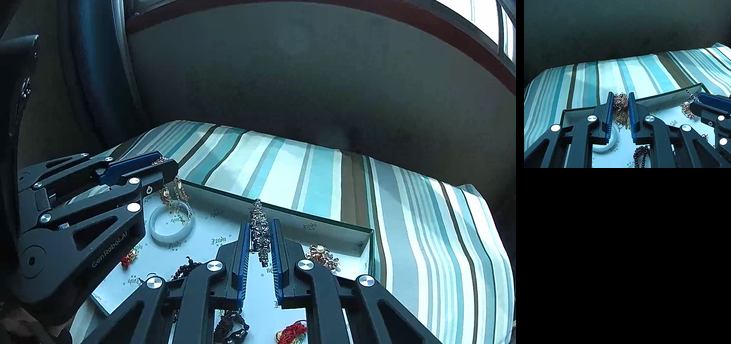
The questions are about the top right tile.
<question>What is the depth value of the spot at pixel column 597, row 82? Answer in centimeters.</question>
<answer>34.7</answer>
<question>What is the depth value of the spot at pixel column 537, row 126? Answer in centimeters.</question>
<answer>23.8</answer>
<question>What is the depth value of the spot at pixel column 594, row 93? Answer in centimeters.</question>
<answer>31.4</answer>
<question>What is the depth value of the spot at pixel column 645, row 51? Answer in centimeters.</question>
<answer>71.0</answer>
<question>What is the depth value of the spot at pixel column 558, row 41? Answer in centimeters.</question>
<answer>53.3</answer>
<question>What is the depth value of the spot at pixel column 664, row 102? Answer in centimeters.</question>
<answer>26.4</answer>
